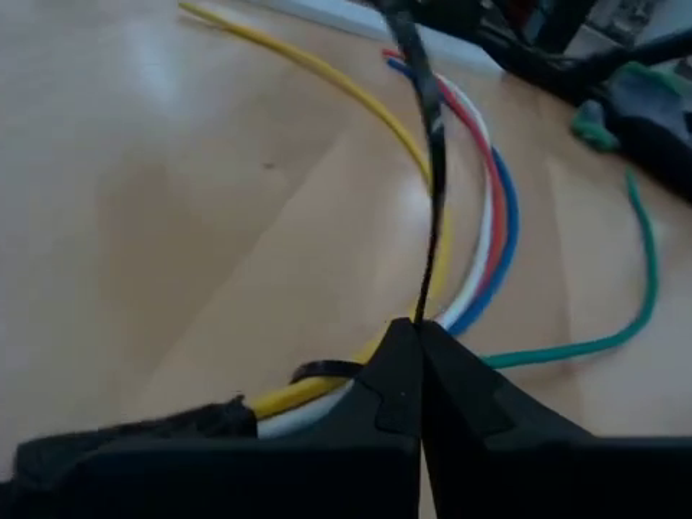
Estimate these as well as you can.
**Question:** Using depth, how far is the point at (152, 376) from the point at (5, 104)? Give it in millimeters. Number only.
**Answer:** 122

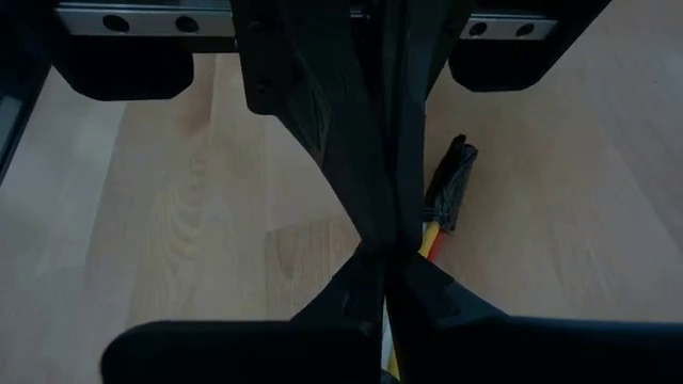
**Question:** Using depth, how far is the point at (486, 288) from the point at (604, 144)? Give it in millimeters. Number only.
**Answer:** 88

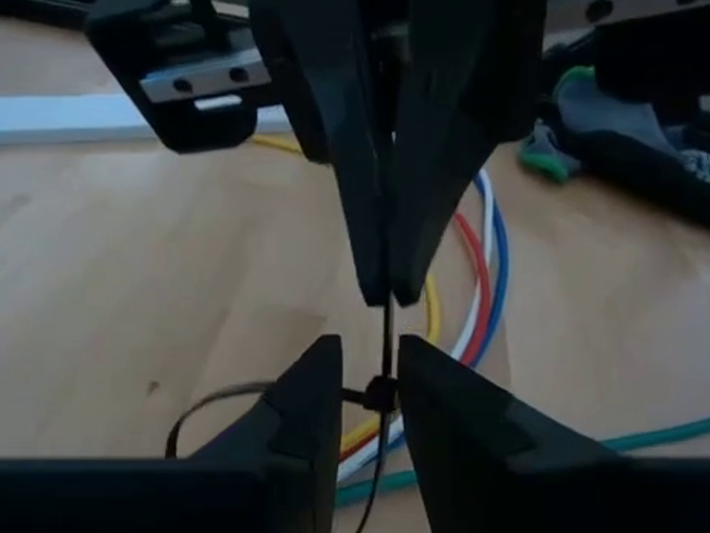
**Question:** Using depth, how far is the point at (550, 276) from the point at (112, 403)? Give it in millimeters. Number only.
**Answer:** 232

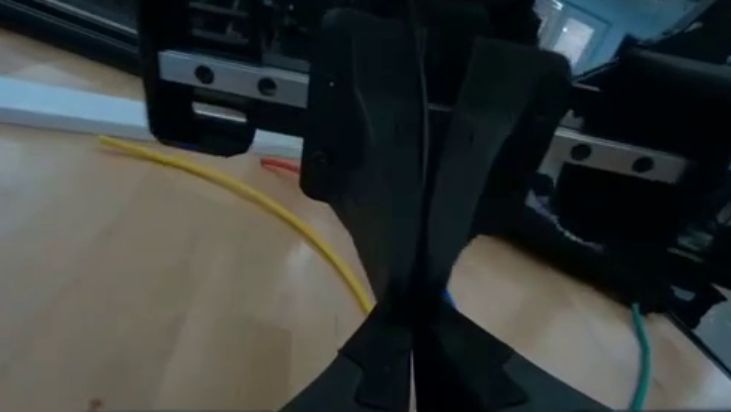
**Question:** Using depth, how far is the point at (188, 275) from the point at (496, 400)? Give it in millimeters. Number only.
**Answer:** 183

